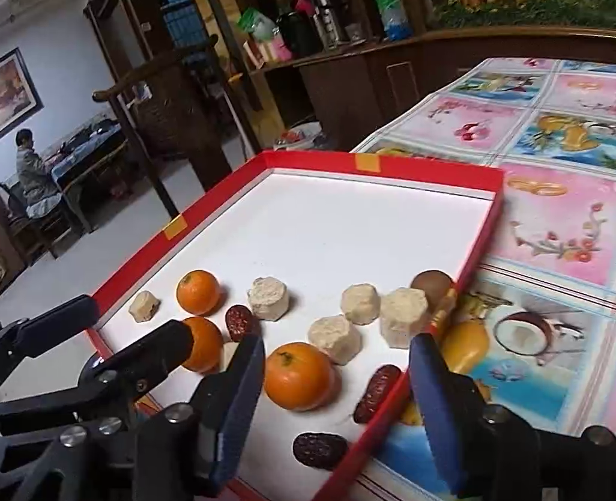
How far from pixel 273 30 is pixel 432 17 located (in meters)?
0.813

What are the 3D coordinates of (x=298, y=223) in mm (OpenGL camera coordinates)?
(-8, 22, -312)

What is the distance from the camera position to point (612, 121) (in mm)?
298

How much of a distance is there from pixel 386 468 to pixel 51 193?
12.872ft

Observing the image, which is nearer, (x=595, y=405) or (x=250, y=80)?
(x=595, y=405)

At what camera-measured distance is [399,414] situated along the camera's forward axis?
0.159 m

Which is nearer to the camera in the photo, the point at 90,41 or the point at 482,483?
the point at 482,483

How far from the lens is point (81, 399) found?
0.305 feet

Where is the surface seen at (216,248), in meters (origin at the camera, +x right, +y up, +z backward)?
(-0.082, 0.002, -0.324)

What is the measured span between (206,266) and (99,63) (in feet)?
16.906

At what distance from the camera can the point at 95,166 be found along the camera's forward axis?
10.304ft

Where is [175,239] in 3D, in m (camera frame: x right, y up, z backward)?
(-0.127, 0.010, -0.337)

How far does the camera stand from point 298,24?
1.506 metres

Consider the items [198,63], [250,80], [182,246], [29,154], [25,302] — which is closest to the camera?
[182,246]

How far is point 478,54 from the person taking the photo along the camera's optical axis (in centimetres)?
112.5

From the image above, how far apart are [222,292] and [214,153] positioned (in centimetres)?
98.2

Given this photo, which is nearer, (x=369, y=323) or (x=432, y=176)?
(x=369, y=323)

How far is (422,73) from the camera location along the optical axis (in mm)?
1344

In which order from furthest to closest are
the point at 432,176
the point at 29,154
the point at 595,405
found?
the point at 29,154 > the point at 432,176 > the point at 595,405

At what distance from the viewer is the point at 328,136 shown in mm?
1742

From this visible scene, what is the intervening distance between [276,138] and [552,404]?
6.733 feet

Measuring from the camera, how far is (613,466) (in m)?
0.049

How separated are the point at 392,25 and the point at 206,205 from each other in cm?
133.2
